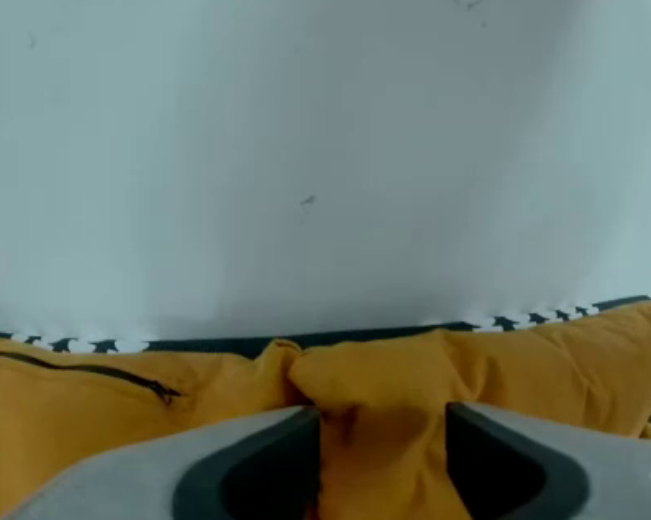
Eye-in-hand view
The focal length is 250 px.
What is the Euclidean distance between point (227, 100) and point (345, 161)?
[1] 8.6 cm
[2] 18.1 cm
[1]
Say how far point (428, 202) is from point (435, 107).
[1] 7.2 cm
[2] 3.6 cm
[1]
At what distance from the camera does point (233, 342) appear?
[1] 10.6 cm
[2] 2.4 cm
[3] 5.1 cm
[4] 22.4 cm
[4]
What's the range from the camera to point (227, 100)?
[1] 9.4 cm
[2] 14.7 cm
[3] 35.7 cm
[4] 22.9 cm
[2]
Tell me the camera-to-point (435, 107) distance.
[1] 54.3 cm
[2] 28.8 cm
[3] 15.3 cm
[3]
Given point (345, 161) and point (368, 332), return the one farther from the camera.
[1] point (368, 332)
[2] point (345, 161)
[1]
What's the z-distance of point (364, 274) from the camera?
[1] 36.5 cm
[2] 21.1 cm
[2]
